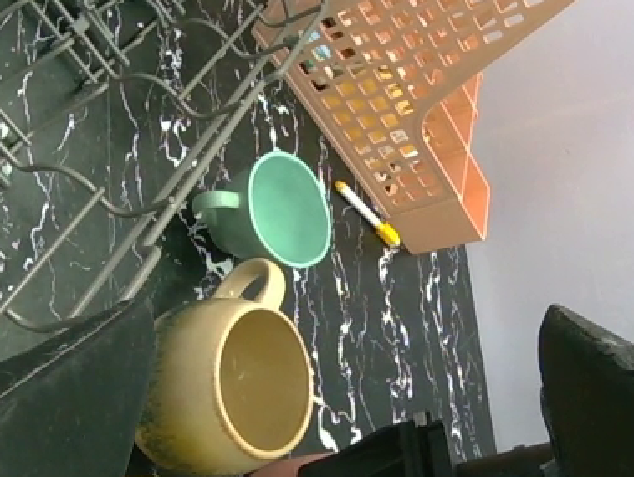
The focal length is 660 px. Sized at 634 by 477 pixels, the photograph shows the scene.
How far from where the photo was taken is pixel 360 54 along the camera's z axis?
574 mm

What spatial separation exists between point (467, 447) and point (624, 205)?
14.60 inches

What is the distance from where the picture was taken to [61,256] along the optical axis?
0.38 m

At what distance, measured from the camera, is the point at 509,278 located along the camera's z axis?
35.43 inches

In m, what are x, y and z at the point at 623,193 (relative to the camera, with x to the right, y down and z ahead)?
(0.401, -0.059, 0.835)

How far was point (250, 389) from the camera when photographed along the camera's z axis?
0.41 meters

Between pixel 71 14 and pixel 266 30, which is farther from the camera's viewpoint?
pixel 266 30

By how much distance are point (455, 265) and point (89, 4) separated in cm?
57.9

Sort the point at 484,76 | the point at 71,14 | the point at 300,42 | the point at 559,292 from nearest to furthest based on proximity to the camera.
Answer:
the point at 71,14 → the point at 300,42 → the point at 559,292 → the point at 484,76

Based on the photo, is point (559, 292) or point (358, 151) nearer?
point (358, 151)

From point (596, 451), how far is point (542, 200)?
2.729 feet

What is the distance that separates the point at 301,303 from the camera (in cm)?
56.2

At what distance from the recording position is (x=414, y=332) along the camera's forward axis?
721 mm

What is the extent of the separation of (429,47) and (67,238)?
333 millimetres

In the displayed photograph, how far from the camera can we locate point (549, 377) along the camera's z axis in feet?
0.44

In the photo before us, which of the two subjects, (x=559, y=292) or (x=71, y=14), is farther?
(x=559, y=292)

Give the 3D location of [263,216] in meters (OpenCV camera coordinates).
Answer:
(-0.041, -0.017, 0.518)

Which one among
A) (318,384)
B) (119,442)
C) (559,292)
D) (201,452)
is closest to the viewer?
(119,442)

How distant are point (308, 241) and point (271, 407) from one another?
14.5cm

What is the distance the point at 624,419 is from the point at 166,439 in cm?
29.2

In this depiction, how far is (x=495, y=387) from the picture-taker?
0.88 meters

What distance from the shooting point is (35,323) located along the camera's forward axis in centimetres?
36.0

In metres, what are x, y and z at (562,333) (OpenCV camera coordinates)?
(0.048, 0.019, 0.126)
